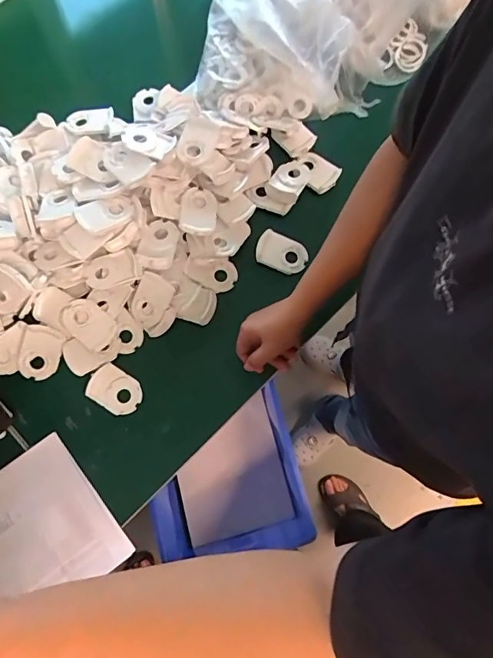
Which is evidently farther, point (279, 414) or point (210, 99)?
point (279, 414)

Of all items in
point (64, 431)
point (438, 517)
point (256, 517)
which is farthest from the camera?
point (256, 517)

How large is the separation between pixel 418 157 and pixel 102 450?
559 mm

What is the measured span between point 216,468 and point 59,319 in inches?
35.23

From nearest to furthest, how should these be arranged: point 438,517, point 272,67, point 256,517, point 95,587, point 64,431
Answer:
1. point 438,517
2. point 95,587
3. point 64,431
4. point 272,67
5. point 256,517

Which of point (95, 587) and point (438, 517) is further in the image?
point (95, 587)

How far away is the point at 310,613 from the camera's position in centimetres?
30.5

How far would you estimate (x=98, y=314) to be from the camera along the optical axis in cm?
66.5

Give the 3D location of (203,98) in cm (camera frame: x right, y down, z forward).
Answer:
(-7.5, -40.5, 76.4)

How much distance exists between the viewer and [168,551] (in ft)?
4.355

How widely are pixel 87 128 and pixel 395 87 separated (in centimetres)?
53.9

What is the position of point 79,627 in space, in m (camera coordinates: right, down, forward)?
(-0.115, 0.205, 0.300)

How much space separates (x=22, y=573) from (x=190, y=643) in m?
0.425

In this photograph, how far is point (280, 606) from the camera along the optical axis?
31.0 centimetres

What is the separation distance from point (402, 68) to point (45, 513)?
3.155ft

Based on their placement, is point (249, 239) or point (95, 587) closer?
point (95, 587)

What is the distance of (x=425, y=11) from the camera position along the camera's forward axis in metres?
0.785

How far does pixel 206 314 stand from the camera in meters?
0.687

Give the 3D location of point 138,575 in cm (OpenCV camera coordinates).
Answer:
(-8.4, 19.2, 34.0)

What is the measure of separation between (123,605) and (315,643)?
0.137 metres

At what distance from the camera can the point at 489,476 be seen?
238 millimetres

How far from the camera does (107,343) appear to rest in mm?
657

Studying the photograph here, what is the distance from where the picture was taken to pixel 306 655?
0.290 m
